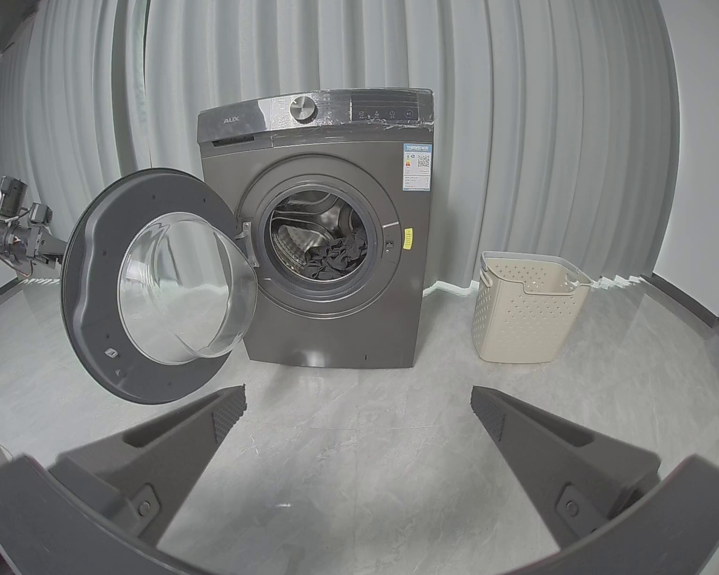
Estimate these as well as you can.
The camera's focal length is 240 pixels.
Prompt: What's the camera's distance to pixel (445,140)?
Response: 38.7 inches.

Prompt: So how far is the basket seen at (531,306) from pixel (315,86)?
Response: 47.8 inches.

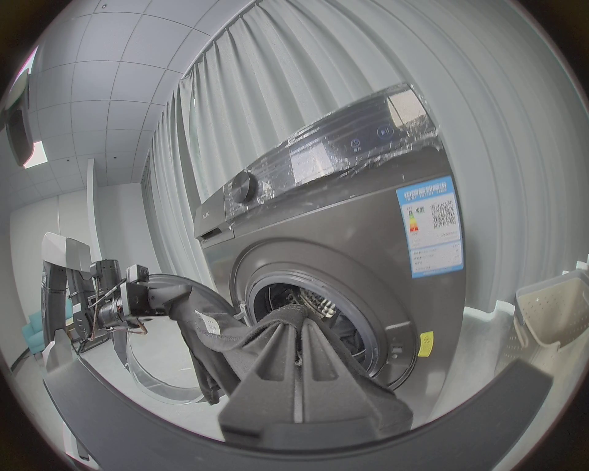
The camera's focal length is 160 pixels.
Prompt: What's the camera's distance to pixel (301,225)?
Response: 9.4 inches.

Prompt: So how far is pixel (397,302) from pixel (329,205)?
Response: 6.5 inches.

